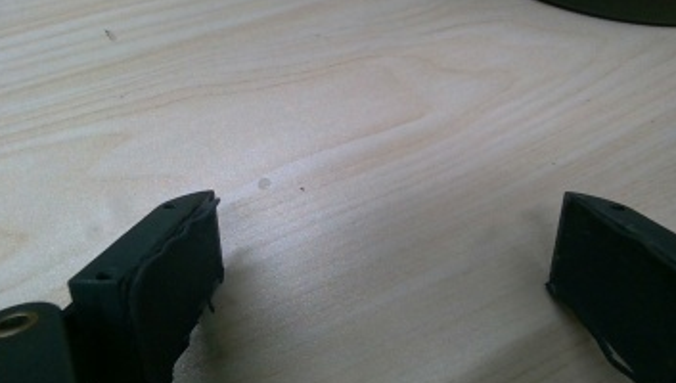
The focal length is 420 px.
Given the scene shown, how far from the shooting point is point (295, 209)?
0.114m

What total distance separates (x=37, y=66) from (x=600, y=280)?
0.566ft

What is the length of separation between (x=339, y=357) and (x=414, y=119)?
72 millimetres

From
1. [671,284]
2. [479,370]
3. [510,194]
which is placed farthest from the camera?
[510,194]

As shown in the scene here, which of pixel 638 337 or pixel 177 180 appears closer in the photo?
pixel 638 337

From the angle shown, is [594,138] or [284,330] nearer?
[284,330]

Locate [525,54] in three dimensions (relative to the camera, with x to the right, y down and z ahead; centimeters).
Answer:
(6.4, -4.7, 13.9)

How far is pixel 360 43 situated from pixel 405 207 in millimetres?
64

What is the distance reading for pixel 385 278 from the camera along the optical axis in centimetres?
10.5

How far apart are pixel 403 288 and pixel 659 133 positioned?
94mm

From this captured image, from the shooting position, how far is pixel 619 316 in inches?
2.70

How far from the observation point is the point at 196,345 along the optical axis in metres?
0.099

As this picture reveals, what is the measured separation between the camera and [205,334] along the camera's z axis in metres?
0.100

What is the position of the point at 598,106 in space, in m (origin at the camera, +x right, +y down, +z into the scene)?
(0.082, -0.027, 0.128)

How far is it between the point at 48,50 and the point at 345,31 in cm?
10.2

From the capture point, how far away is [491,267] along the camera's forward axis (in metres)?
0.105

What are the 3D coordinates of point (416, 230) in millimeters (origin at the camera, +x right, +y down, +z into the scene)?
(21, 11, 111)

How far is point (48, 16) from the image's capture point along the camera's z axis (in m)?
0.153

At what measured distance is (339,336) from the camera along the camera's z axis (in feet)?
0.324

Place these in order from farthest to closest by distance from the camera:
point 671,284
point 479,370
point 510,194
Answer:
point 510,194, point 479,370, point 671,284

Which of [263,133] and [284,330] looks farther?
[263,133]

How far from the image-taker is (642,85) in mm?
132

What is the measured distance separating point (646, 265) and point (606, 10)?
0.119 metres
